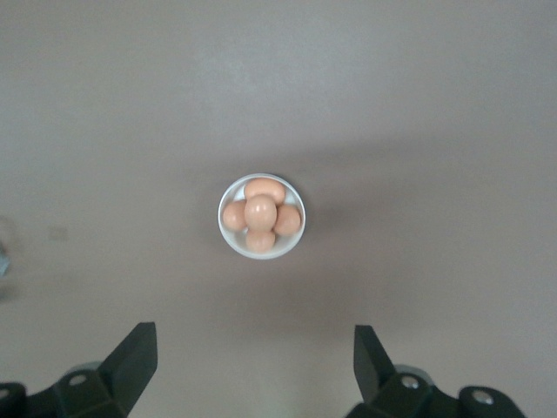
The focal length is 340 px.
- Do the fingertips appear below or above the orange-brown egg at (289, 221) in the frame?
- In the frame, the fingertips are below the orange-brown egg at (289, 221).
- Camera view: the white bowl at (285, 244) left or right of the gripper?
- To bring the tool in line with the white bowl at (285, 244), nudge it right.
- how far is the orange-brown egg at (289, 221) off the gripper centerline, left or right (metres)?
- The side-to-side move that centers the gripper on the orange-brown egg at (289, 221) is 0.025 m right.
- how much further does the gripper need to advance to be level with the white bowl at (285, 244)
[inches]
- The forward offset of the white bowl at (285, 244) from the gripper's fingertips along the gripper's axis is 12.3 in.
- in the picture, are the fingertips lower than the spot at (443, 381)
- No.
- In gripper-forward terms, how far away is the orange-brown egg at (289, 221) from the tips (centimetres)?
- The fingertips would draw even with the orange-brown egg at (289, 221) after a forward move of 29.6 cm.
